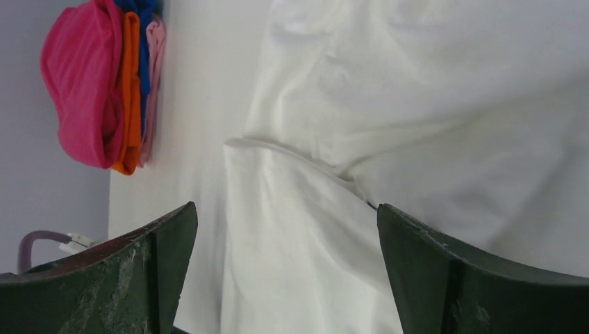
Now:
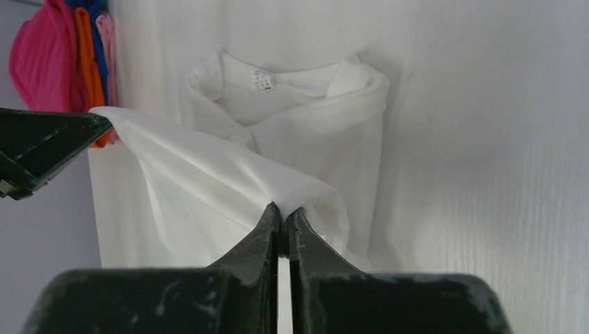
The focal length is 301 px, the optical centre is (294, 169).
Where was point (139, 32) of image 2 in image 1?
[197, 57]
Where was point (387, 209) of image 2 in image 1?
out of view
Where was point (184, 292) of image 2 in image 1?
on the gripper
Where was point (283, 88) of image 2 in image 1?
hidden
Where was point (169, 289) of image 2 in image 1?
on the gripper
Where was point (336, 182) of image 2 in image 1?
out of view
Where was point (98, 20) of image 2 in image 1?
[149, 28]
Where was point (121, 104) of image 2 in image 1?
[158, 127]
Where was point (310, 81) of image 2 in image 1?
hidden
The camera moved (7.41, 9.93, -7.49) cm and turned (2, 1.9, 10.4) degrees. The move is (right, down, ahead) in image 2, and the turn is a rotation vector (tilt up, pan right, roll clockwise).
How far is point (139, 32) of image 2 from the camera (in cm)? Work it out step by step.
Match in image 1: (197, 57)
Lens distortion: small
With the camera's turn undone = (197, 57) rotated by (-2, -1.9, -10.4) degrees = (169, 88)
Parallax in y = 88 - 32 = 56 px
Pixels from centre = 88 - 169 = -81 px
Depth = (focal length · move down - pixels from centre · move ahead) / parallax = (301 · 9.93 - (-81) · (-7.49)) / 56 = (2988.93 - 606.69) / 56 = 2382.24 / 56 = 42.5 cm
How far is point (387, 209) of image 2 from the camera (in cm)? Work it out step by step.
Match in image 1: out of view, so can't triangulate
Estimated depth ≈ 19.8 cm
